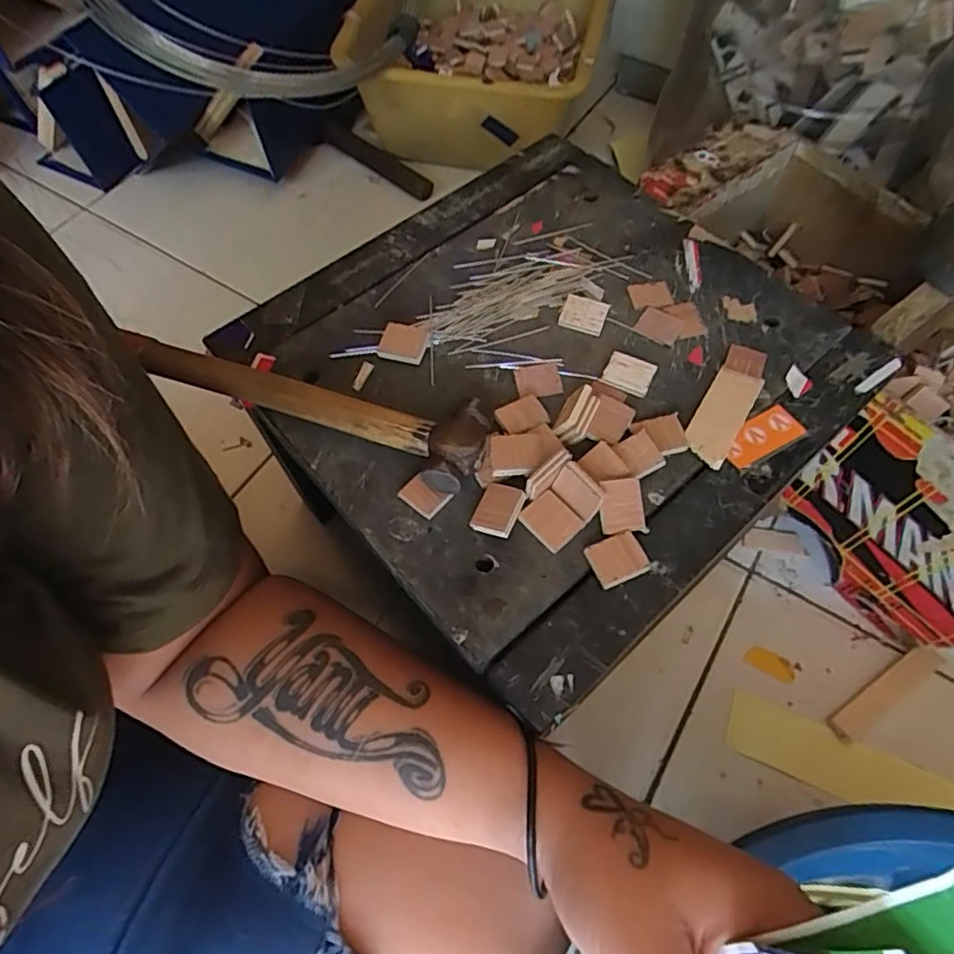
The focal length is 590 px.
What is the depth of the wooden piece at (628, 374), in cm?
31.6
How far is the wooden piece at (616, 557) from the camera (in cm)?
26.6
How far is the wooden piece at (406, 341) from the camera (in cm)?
32.5
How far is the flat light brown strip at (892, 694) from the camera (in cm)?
43.1
